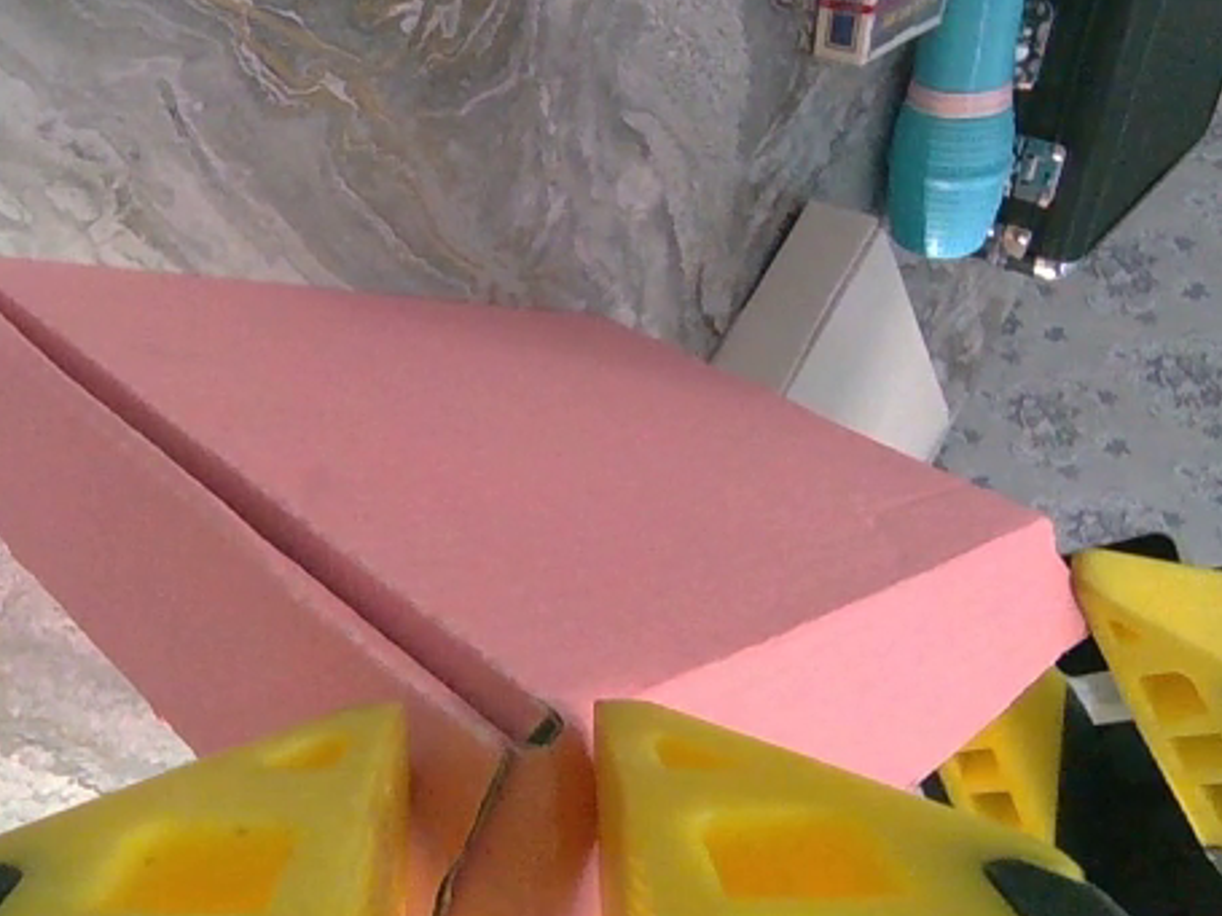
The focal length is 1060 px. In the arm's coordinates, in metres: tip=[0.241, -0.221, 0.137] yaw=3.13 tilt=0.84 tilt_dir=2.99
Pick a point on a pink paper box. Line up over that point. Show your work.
Pink paper box: pixel (307, 500)
Spot straight below the gripper: (379, 671)
Gap right in the picture ≈ 0.010 m (measured parallel to the ground, though from here the point appears left of the landing spot)
Gap up in the picture ≈ 0.003 m
Picture right, in the arm's axes = (cos(yaw), sin(yaw)) = (cos(3.13), sin(3.13)) = (-1.000, 0.012)
Picture up, in the arm's axes = (-sin(yaw), cos(yaw)) = (-0.012, -1.000)
Move = gap right × picture right + gap up × picture up = 0.010 × (-1.000, 0.012) + 0.003 × (-0.012, -1.000) = (-0.010, -0.003) m
Target = tip + move = (0.241, -0.221) + (-0.010, -0.003) = (0.231, -0.224) m
Length of the move = √((-0.010)² + (-0.003)²) = 0.010 m
Lined up already (within 0.02 m)? 0.010 < 0.02, so yes
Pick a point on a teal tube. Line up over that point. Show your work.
Teal tube: pixel (952, 157)
Spot straight below the gripper: (379, 671)
Gap right in the picture ≈ 0.350 m
Gap up in the picture ≈ -0.063 m (measured parallel to the ground, though from here the point appears above the landing spot)
Picture right, in the arm's axes = (cos(yaw), sin(yaw)) = (cos(3.13), sin(3.13)) = (-1.000, 0.012)
Picture up, in the arm's axes = (-sin(yaw), cos(yaw)) = (-0.012, -1.000)
Move = gap right × picture right + gap up × picture up = 0.350 × (-1.000, 0.012) + (-0.063) × (-0.012, -1.000) = (-0.349, 0.067) m
Target = tip + move = (0.241, -0.221) + (-0.349, 0.067) = (-0.108, -0.154) m
Length of the move = √((-0.349)² + 0.067²) = 0.355 m
Lined up already (within 0.02 m)? 0.355 ≥ 0.02, so no
